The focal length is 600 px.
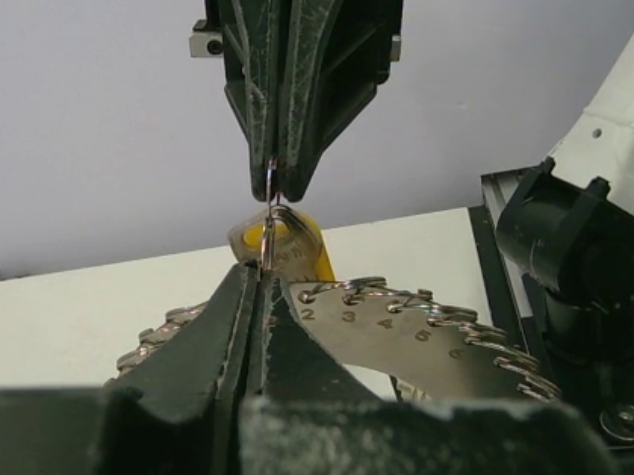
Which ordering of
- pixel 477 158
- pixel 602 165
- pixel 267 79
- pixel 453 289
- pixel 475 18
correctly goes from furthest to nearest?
pixel 477 158
pixel 475 18
pixel 453 289
pixel 602 165
pixel 267 79

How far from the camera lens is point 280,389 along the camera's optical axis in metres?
0.08

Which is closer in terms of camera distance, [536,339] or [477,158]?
[536,339]

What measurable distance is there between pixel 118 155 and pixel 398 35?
64.7cm

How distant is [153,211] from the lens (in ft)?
2.71

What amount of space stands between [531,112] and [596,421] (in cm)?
39.2

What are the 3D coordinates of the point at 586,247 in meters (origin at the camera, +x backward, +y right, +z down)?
(-0.385, 0.169, 0.006)

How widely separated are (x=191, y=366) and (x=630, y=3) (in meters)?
0.69

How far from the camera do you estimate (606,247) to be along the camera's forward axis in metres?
0.38

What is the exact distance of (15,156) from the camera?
805mm

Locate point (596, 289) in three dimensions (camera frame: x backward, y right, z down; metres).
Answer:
(-0.396, 0.180, 0.033)

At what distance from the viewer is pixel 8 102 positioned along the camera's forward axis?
0.76 metres

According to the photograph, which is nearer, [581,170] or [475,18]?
[581,170]

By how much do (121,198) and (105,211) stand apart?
0.04m

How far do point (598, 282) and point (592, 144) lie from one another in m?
0.09

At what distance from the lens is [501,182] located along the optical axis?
74.0cm

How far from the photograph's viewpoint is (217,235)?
83.5 centimetres

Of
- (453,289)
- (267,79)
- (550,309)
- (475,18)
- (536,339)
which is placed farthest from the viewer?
(475,18)

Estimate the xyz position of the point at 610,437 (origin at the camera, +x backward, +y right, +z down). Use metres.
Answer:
(-0.412, 0.195, 0.133)

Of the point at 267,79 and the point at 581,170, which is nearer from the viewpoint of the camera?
the point at 267,79

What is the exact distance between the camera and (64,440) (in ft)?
0.10

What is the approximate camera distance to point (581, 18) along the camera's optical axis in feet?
2.10

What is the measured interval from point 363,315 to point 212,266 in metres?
0.60
